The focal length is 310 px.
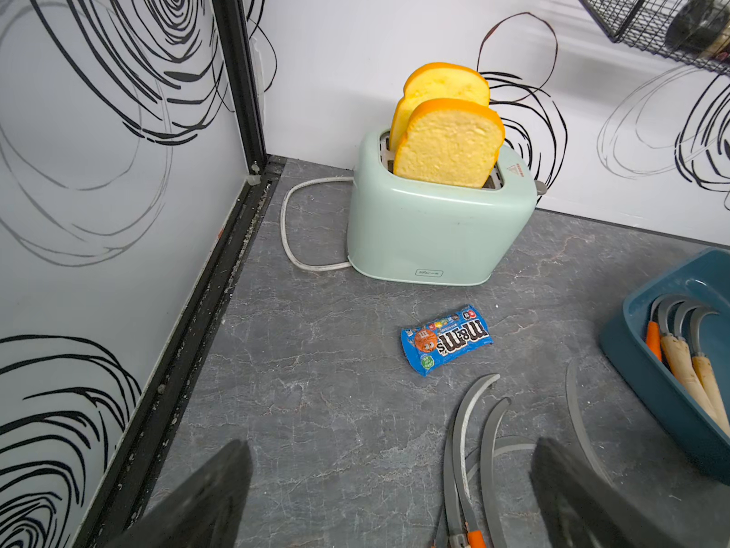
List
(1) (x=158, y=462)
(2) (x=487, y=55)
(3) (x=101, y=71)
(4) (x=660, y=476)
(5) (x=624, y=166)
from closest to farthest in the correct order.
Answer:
(3) (x=101, y=71) < (1) (x=158, y=462) < (4) (x=660, y=476) < (2) (x=487, y=55) < (5) (x=624, y=166)

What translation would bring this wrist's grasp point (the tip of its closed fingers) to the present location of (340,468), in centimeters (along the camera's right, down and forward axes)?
(-3.2, 13.8, 22.5)

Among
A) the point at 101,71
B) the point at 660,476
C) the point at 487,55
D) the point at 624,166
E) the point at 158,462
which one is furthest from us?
the point at 624,166

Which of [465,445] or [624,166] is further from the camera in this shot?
[624,166]

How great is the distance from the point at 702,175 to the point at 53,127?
935mm

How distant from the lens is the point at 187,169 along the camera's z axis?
417 millimetres

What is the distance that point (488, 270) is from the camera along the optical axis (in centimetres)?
42.9

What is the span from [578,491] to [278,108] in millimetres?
619

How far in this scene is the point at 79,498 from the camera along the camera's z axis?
313 mm

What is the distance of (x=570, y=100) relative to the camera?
1.596 feet

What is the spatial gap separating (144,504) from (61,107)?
32.1 cm

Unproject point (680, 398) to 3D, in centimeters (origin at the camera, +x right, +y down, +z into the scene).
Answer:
(37.8, 14.0, 33.4)

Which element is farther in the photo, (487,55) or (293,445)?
(487,55)

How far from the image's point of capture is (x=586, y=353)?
1.399ft

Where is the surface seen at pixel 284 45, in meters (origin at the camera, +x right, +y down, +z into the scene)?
(-0.122, -0.332, 0.490)

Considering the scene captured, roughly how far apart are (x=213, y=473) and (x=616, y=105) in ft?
2.25

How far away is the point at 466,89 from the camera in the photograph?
1.058 ft

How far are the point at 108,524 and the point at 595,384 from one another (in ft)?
1.92

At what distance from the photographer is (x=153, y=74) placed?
0.34m

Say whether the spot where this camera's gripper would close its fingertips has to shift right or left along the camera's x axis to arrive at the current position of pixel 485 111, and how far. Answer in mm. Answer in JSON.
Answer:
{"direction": "right", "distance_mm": 103}

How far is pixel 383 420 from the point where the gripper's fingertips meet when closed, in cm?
27.6

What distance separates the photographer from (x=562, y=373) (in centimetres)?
40.4

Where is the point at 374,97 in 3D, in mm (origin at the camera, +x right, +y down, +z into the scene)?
(18, -280, 523)

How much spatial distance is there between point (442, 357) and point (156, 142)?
40.2 centimetres

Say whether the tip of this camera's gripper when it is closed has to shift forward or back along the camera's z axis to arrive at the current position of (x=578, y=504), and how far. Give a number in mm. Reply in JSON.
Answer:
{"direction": "back", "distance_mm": 28}

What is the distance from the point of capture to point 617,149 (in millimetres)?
530

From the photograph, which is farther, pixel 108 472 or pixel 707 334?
pixel 707 334
